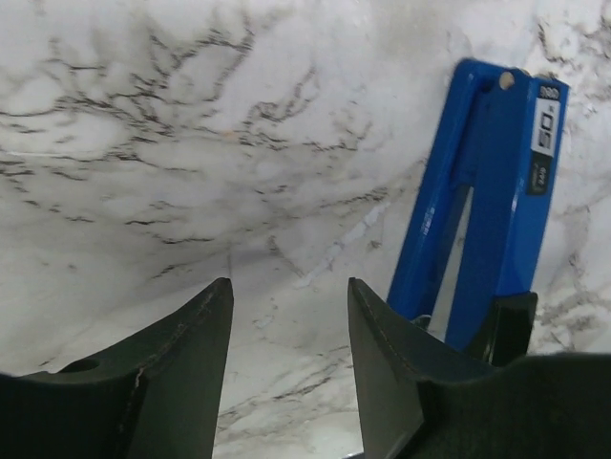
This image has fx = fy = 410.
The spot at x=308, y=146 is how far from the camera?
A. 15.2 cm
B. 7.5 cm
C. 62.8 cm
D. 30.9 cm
A. 15.2 cm
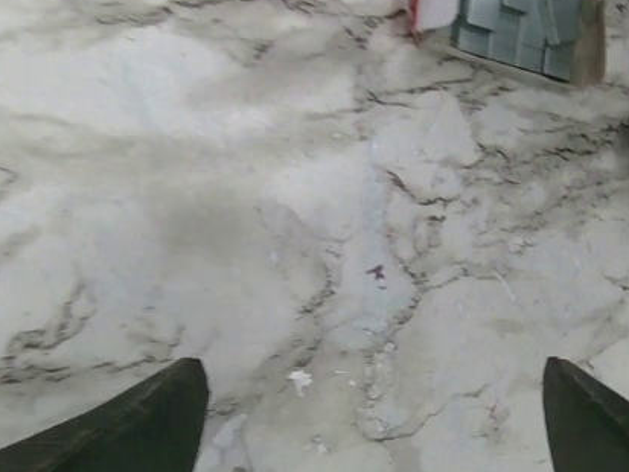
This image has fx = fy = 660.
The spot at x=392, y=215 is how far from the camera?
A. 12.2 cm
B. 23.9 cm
B. 23.9 cm
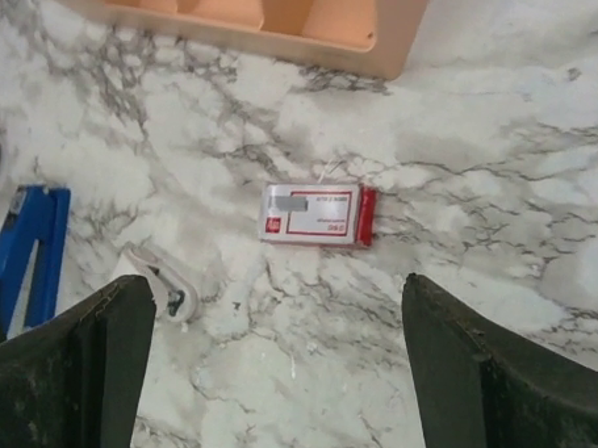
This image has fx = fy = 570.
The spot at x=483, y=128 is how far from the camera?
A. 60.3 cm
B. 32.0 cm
B. 32.0 cm
